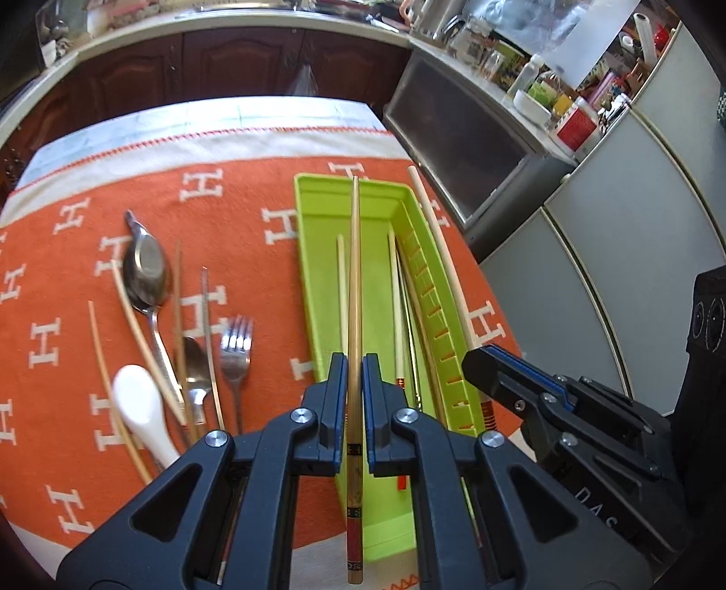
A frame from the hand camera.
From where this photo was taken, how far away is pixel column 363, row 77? 31.0 inches
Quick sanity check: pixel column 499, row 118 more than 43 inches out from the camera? nope
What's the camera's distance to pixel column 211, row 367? 6.7 inches
